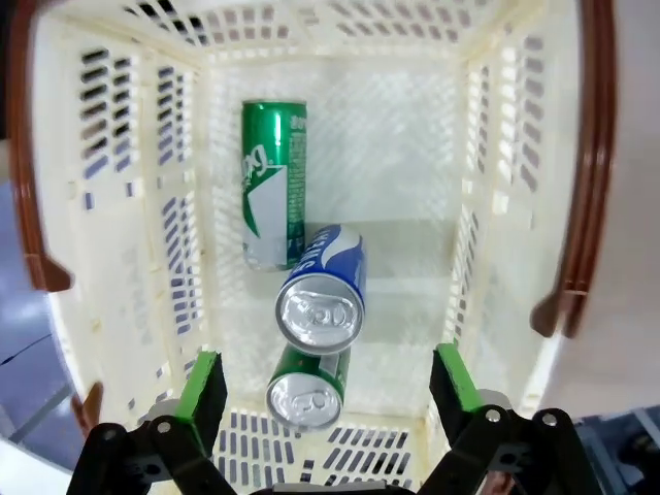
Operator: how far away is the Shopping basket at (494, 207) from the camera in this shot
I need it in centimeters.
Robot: The Shopping basket at (494, 207) lies at roughly 21 centimeters from the camera.
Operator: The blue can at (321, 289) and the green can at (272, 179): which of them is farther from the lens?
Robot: From the camera's viewpoint, the farther of the blue can at (321, 289) and the green can at (272, 179) is the green can.
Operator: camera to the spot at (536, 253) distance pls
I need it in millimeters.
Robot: In this image, the depth of the spot at (536, 253) is roughly 147 millimeters.
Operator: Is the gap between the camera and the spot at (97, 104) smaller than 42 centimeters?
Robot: yep
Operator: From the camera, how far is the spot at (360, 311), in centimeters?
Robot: The spot at (360, 311) lies at roughly 21 centimeters from the camera.
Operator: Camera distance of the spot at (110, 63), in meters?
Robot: The spot at (110, 63) is at a depth of 0.18 meters.
